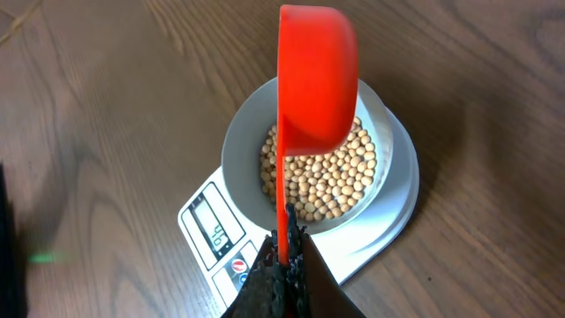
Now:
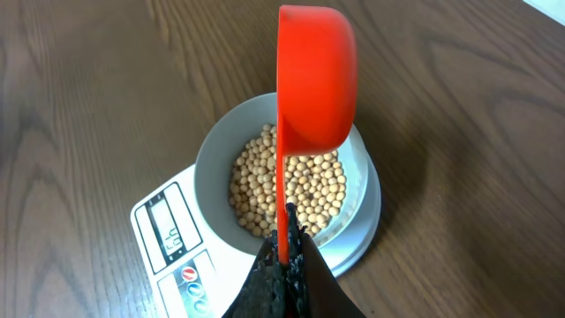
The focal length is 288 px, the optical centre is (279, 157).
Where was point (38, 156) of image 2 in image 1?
[93, 182]
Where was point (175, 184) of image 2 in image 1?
[211, 184]
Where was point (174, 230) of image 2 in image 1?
[218, 227]
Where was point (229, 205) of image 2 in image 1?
[262, 193]
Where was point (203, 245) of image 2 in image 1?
[247, 236]
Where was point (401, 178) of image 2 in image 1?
[437, 136]
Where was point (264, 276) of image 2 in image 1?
on the gripper
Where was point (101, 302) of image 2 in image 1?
[168, 302]
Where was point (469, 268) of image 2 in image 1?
[533, 217]
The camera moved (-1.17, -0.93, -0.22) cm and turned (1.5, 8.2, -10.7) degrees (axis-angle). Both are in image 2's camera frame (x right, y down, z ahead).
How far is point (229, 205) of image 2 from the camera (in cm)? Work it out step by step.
In image 1: (262, 193)
Lens distortion: small
Without the rotation = (262, 193) rotated by (-1.5, -8.2, 10.7) degrees = (213, 194)
Shift in x = 213 - 229 = -16 px
Pixels from centre = 213 - 279 = -66 px
Depth = (focal length * move right - pixels from centre * move ahead) / shift = (288 * (-1.17) - (-66) * (-0.22)) / (-16) = (-336.96 - 14.52) / (-16) = -351.48 / (-16) = 22.0 cm
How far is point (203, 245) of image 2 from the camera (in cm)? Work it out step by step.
In image 1: (247, 236)
Lens distortion: small
Without the rotation = (247, 236) rotated by (-1.5, -8.2, 10.7) degrees = (189, 235)
Shift in x = 189 - 203 = -14 px
Pixels from centre = 189 - 279 = -90 px
Depth = (focal length * move right - pixels from centre * move ahead) / shift = (288 * (-1.17) - (-90) * (-0.22)) / (-14) = (-336.96 - 19.8) / (-14) = -356.76 / (-14) = 25.5 cm
